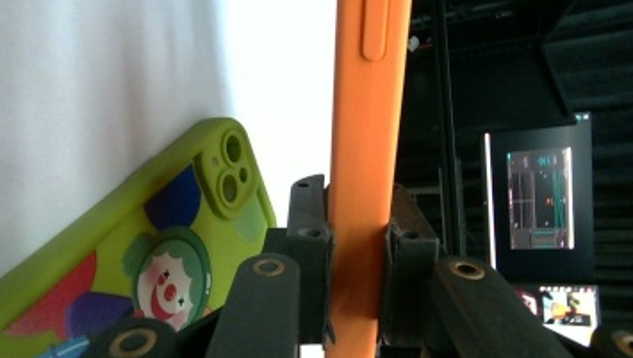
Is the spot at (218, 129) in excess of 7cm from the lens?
yes
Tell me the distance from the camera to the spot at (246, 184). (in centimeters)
18.2cm
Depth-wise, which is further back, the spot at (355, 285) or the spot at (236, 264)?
the spot at (236, 264)
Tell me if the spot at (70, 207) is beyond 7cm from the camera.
yes
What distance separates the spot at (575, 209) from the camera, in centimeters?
108.1cm
